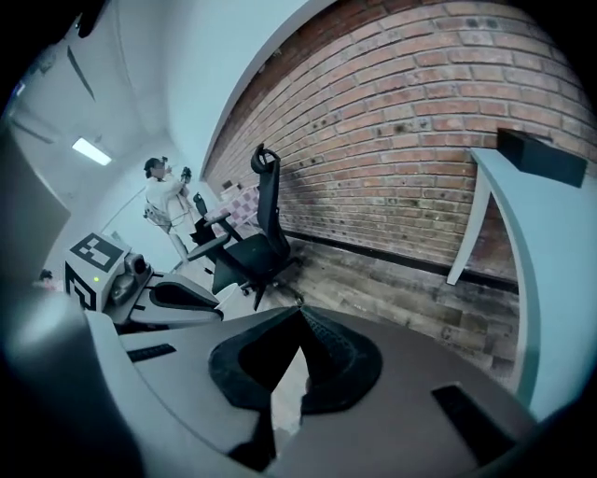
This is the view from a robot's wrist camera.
- What is the distance between the camera and the surface at [202, 187] in centimeters? Answer in a sentence.
- Looking through the camera, the surface at [202, 187] is about 311.9 cm away.
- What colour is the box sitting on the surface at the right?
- Black
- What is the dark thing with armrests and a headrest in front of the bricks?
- An office chair
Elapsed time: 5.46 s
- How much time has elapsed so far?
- The elapsed time is 5.46 s.
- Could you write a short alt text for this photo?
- A fisheye view from a gripper shows a room with a brick wall, an office chair and a person standing in the background.
